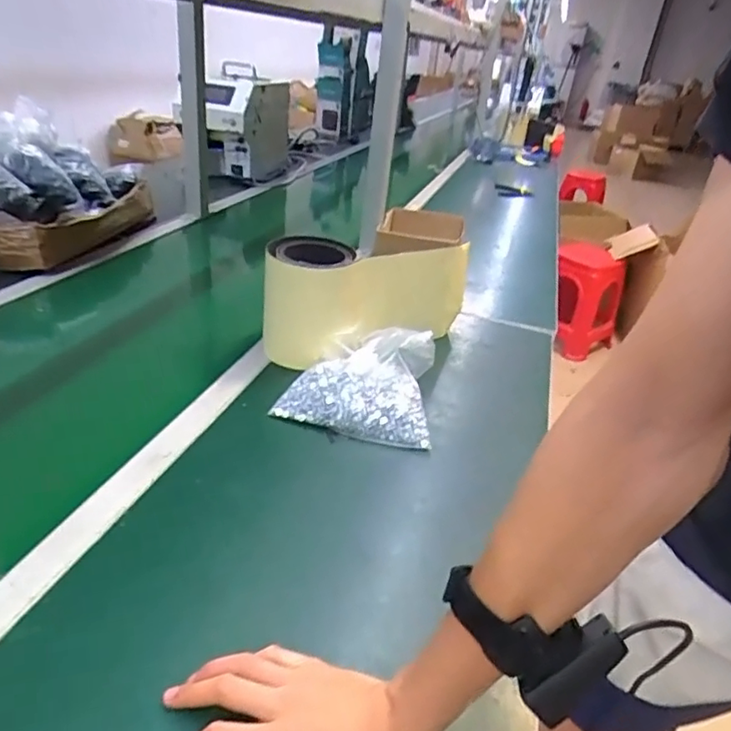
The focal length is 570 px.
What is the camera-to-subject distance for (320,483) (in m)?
0.703

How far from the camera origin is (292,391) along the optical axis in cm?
72.3

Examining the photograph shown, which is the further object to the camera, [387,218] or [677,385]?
[387,218]

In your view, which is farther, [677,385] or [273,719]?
[273,719]

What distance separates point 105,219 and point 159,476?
0.686 meters

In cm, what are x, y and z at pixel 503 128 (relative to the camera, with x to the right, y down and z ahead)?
(59.1, -101.6, 246.0)

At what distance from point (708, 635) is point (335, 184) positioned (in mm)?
1982

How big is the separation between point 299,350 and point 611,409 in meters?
0.635

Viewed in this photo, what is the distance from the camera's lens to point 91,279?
108.5 cm

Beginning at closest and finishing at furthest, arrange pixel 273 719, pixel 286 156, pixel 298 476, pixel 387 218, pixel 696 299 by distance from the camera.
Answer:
1. pixel 696 299
2. pixel 273 719
3. pixel 298 476
4. pixel 387 218
5. pixel 286 156

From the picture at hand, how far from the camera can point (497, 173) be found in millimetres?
2401

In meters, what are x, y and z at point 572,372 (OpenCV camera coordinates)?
(0.863, 0.030, 2.393)

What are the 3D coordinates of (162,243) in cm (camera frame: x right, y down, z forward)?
(-44.1, -26.6, 124.8)

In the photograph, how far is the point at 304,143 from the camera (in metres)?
2.169

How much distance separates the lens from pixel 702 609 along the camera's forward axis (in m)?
0.481

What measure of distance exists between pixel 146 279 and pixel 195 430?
2.360 ft

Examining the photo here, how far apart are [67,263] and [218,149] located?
0.706 metres

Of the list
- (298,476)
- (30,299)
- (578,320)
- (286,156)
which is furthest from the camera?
(578,320)

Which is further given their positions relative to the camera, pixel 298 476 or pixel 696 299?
pixel 298 476

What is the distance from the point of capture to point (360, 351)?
2.495 feet

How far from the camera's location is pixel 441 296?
3.042 ft

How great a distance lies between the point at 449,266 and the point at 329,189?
1.374 metres

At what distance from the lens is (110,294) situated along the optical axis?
1186 mm
